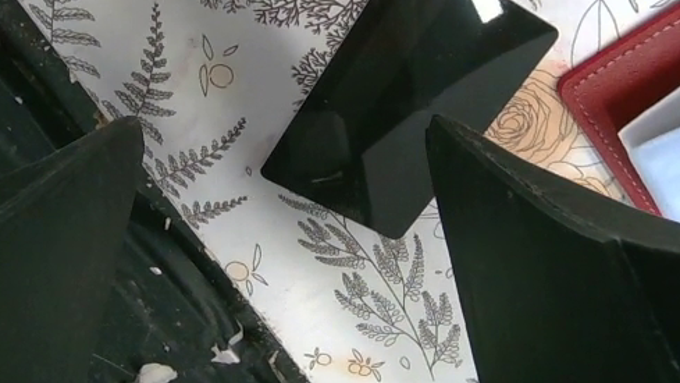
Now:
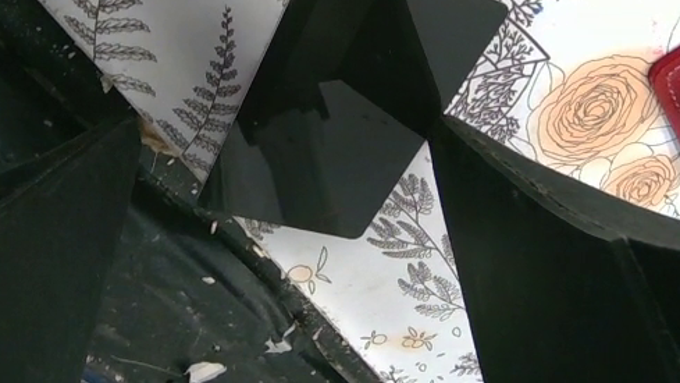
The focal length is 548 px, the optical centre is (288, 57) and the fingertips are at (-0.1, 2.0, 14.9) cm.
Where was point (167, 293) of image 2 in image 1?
[119, 281]
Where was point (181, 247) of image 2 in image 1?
[131, 234]
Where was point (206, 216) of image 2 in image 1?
[160, 211]
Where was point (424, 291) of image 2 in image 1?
[364, 308]
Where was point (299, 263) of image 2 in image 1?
[235, 260]
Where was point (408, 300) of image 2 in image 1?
[347, 315]
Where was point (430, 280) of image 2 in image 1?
[368, 296]
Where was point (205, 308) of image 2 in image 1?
[154, 302]
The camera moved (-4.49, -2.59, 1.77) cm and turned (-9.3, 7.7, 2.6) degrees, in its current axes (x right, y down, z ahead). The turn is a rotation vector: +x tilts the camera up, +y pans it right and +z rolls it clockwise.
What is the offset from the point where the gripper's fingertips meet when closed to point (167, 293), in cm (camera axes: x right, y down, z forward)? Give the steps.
In image 1: (119, 281)
Lens distortion: small
Corrected for the turn = (119, 281) rotated by (9.3, -7.7, -2.6) degrees = (54, 200)
Shift in x = 54 - 167 = -113 px
Pixels from centre = 54 - 288 = -234 px
Depth = (focal length * move right - pixels from centre * move ahead) / shift = (548 * (-4.49) - (-234) * 1.77) / (-113) = (-2460.52 - (-414.18)) / (-113) = -2046.34 / (-113) = 18.1 cm
Right of the camera = (x - centre x) * depth / focal length = (167 - 288) * 18.1 / 548 = -4.0 cm
Down from the camera = (y - centre y) * depth / focal length = (293 - 57) * 18.1 / 548 = 7.8 cm
Offset = (right, down, depth) - fingertips = (-4.0, 7.8, 18.1) - (-0.1, 2.0, 14.9) = (-3.9, 5.8, 3.2) cm
Between the fingers? no
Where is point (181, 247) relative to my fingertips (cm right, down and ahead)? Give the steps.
In image 1: (131, 234)
Lens distortion: small
Corrected for the turn = (131, 234) rotated by (9.3, -7.7, -2.6) degrees = (62, 154)
Shift in x = 62 - 181 = -119 px
Pixels from centre = 62 - 288 = -226 px
Depth = (focal length * move right - pixels from centre * move ahead) / shift = (548 * (-4.49) - (-226) * 1.77) / (-119) = (-2460.52 - (-400.02)) / (-119) = -2060.5 / (-119) = 17.3 cm
Right of the camera = (x - centre x) * depth / focal length = (181 - 288) * 17.3 / 548 = -3.4 cm
Down from the camera = (y - centre y) * depth / focal length = (247 - 57) * 17.3 / 548 = 6.0 cm
Offset = (right, down, depth) - fingertips = (-3.4, 6.0, 17.3) - (-0.1, 2.0, 14.9) = (-3.3, 4.0, 2.4) cm
Between the fingers? no
